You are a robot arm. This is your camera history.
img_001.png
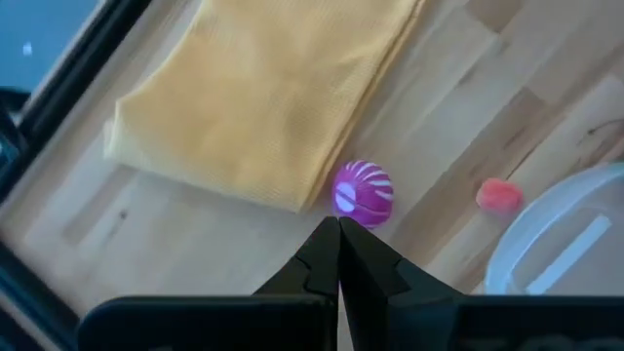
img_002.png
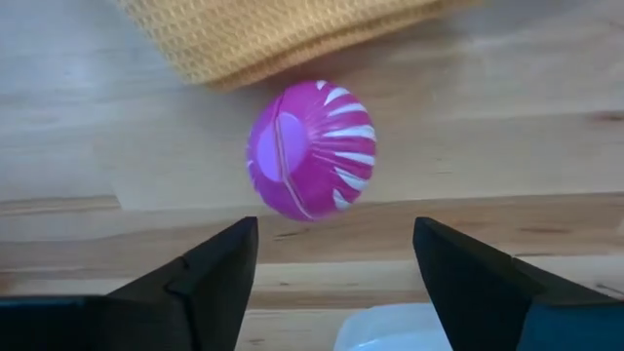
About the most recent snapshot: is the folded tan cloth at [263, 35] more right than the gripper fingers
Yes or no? no
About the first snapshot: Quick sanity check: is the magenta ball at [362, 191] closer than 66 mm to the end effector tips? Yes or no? no
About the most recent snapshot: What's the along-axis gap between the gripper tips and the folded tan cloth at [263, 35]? 32 mm
